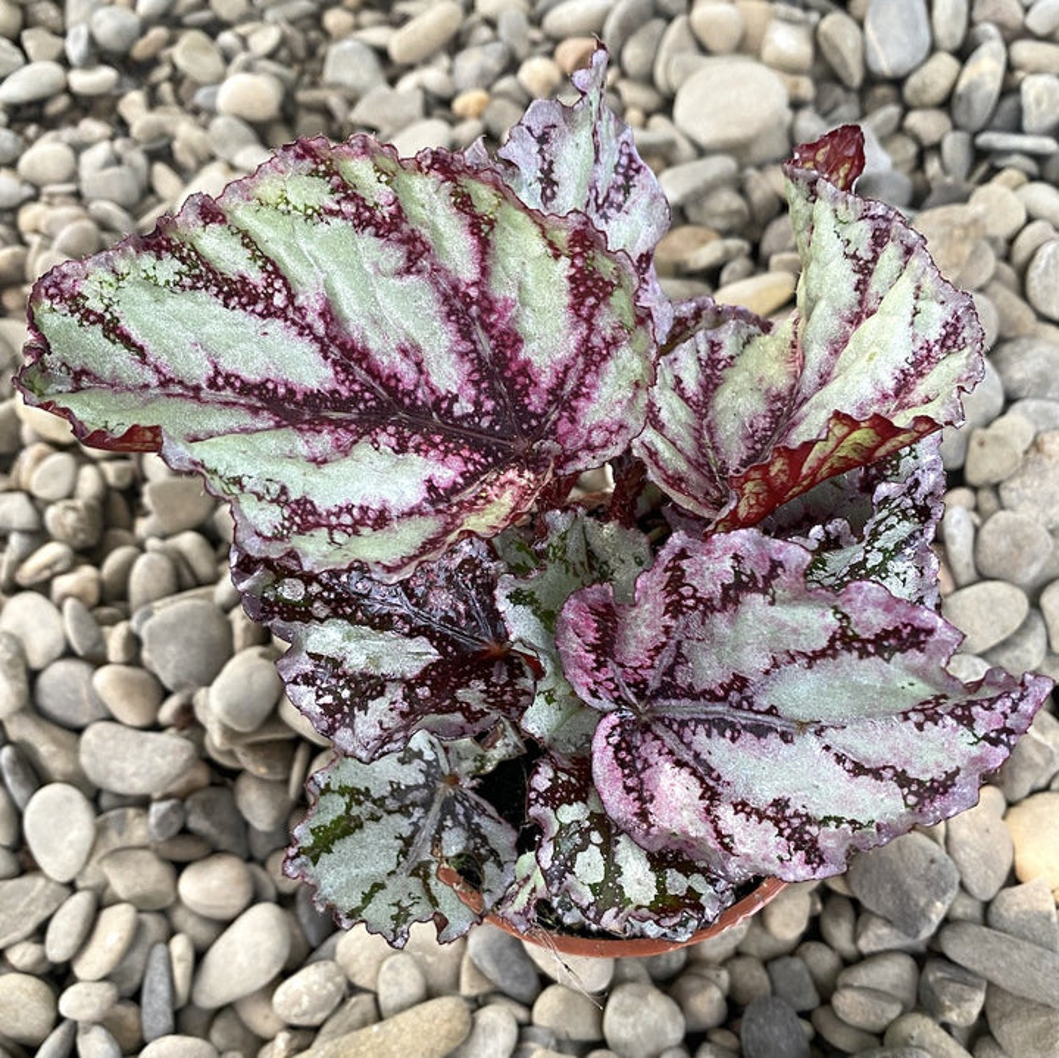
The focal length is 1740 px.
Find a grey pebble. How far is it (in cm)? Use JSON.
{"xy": [134, 758], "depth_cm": 74.1}
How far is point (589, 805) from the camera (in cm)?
47.6
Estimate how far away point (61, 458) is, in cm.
83.0
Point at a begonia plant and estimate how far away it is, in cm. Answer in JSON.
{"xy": [533, 581], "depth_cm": 47.2}
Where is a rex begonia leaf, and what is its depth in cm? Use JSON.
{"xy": [355, 352], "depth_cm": 44.5}
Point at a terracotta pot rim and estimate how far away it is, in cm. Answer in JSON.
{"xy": [615, 941], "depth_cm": 57.2}
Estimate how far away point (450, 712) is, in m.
0.488
